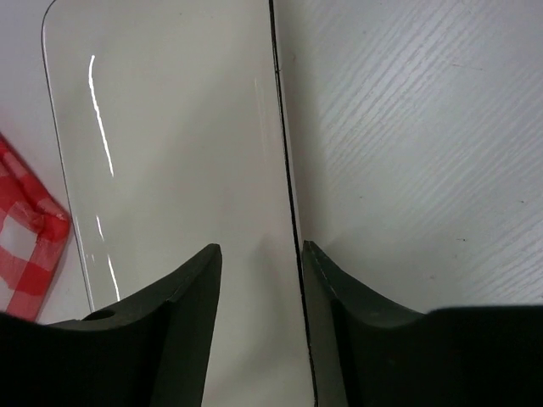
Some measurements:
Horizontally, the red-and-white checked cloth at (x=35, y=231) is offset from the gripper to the left.
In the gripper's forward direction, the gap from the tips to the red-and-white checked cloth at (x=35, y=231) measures 3 inches.
